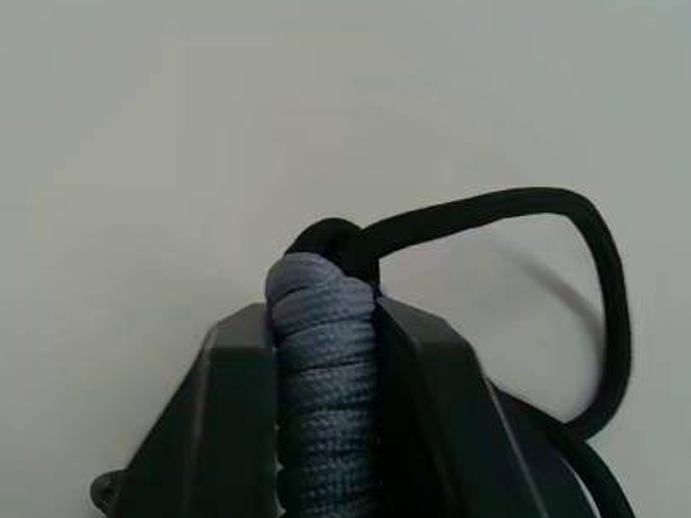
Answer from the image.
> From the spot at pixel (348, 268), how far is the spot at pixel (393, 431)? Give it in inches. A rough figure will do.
1 inch
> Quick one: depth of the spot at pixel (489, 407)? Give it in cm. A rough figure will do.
7 centimetres
